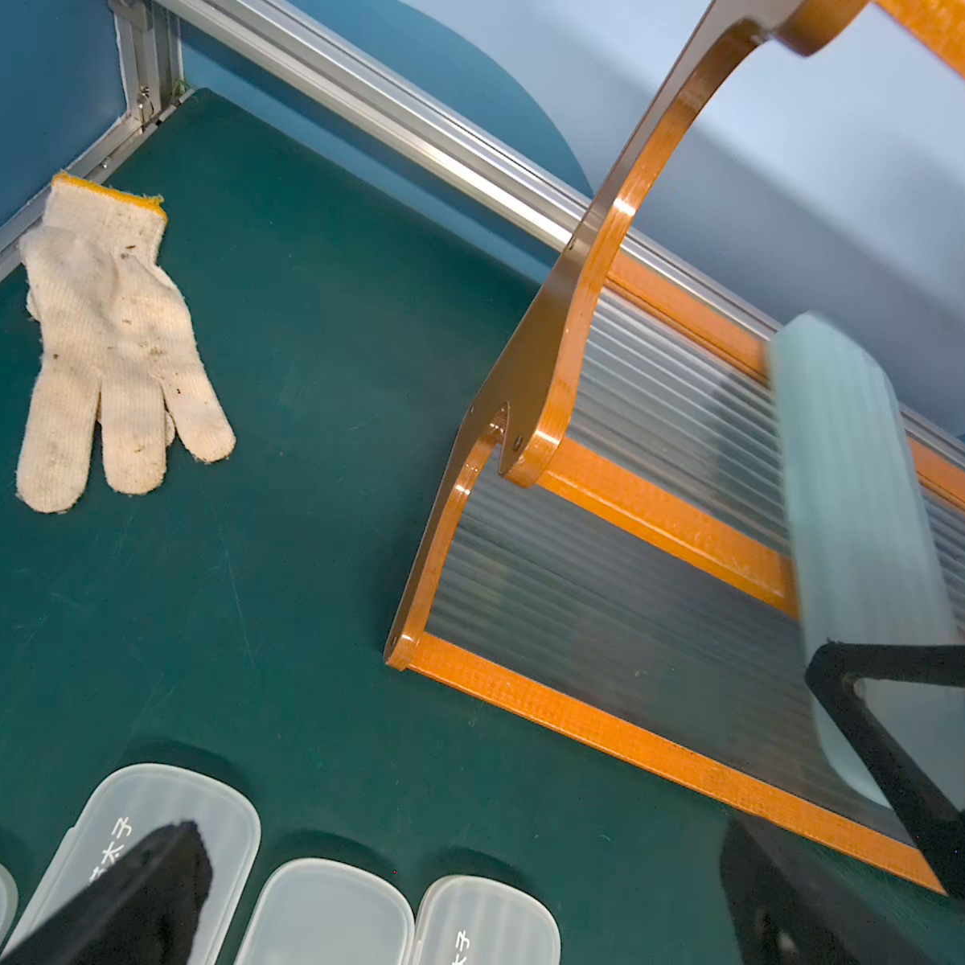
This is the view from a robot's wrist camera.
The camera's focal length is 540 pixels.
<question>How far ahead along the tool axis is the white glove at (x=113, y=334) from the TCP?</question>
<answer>26.0 centimeters</answer>
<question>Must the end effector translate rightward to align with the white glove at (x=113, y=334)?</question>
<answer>no</answer>
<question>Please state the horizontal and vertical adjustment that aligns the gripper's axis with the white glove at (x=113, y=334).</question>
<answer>20.1 centimeters left, 3.8 centimeters up</answer>
